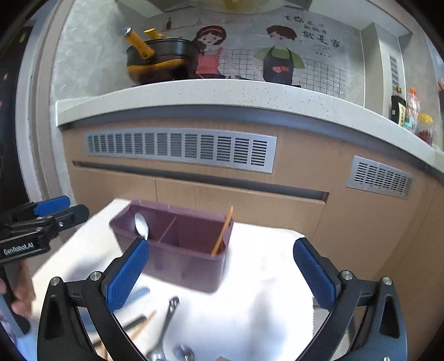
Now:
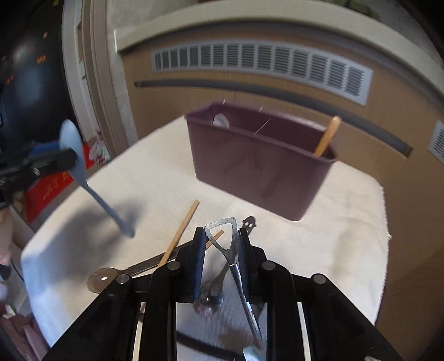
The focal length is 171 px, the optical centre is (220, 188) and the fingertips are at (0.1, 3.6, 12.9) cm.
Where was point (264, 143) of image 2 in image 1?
[166, 250]
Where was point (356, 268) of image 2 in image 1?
[271, 324]
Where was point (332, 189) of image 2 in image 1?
[249, 255]
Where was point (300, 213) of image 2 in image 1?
[214, 288]
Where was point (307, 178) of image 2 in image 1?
[210, 268]
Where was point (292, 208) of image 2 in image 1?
[207, 285]
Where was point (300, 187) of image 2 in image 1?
[207, 274]
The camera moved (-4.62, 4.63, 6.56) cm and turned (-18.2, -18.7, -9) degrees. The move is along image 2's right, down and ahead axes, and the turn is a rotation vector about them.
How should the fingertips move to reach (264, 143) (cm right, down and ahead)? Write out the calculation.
In image 1: (166, 250)
Lens distortion: too large to triangulate
Depth by eye ≈ 15.7 cm
Right of the camera ≈ 4.1 cm
Down from the camera ≈ -4.3 cm
From the fingertips = (right, down, depth) - fingertips = (4.1, -4.3, 15.7) - (0.1, 3.6, 12.9) = (4.0, -7.9, 2.8) cm
Between the fingers? no
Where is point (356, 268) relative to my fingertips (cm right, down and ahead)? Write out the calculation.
In image 1: (271, 324)
Lens distortion: too large to triangulate
Depth by eye ≈ 14.0 cm
Right of the camera ≈ 16.3 cm
Down from the camera ≈ 9.6 cm
From the fingertips = (right, down, depth) - fingertips = (16.3, 9.6, 14.0) - (0.1, 3.6, 12.9) = (16.2, 6.0, 1.1) cm
Between the fingers? no
